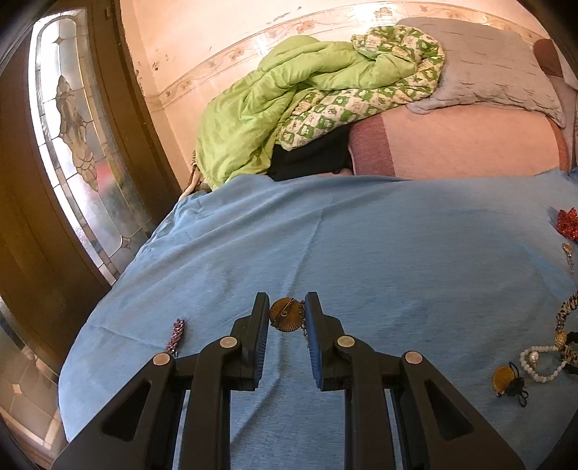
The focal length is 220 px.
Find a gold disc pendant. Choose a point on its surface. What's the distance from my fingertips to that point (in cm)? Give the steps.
Where the fingertips would meet: pixel (287, 299), depth ~ 13.1 cm
Gold disc pendant: pixel (285, 313), depth ~ 12.3 cm
Ahead = object depth - fingertip depth = 12.3 - 13.1 = -0.8 cm
Right of the fingertips ~ -0.1 cm
Down from the fingertips ~ 0.7 cm
Total distance = sqrt(ahead**2 + right**2 + down**2) = sqrt((-0.8)**2 + (-0.1)**2 + 0.7**2) = 1.1 cm
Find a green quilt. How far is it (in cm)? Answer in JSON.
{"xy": [310, 87], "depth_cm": 53.9}
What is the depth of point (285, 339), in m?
0.215
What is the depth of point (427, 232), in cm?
28.8
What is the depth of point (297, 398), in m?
0.157
